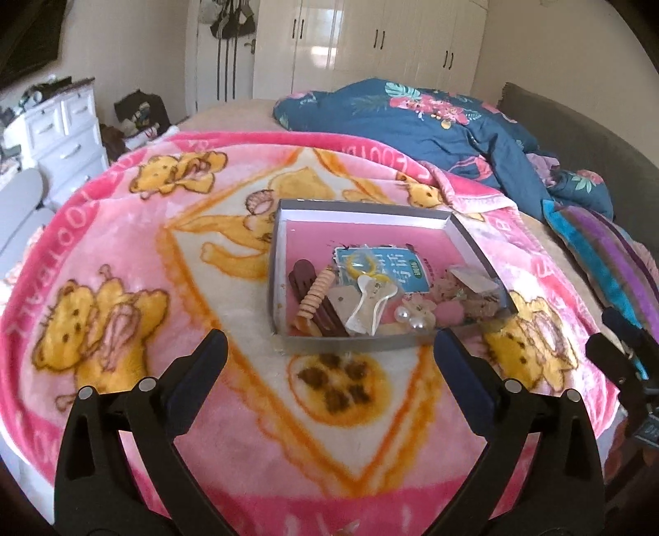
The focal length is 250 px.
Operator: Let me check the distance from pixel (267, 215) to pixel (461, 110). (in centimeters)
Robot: About 58.6 cm.
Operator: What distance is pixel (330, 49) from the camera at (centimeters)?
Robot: Estimated at 182.5 cm.
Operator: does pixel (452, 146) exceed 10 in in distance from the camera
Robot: Yes
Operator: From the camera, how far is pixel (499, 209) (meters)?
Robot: Approximately 0.539 m.
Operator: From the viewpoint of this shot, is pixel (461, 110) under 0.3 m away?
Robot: No
